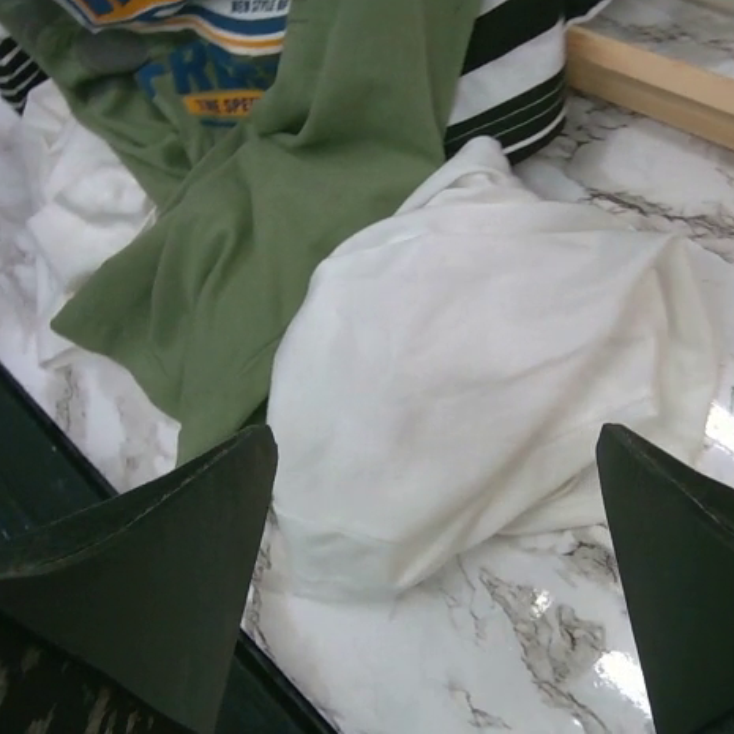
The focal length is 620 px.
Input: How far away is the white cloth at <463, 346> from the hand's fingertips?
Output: 122 millimetres
